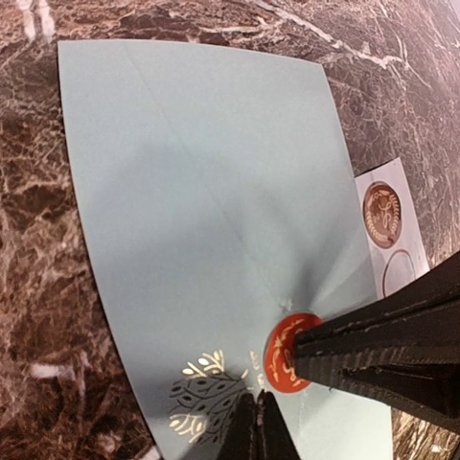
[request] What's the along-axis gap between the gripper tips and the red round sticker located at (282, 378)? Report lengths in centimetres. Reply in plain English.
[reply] For the fingertips to be even with the red round sticker located at (282, 378), the arm must advance 1.2 cm.
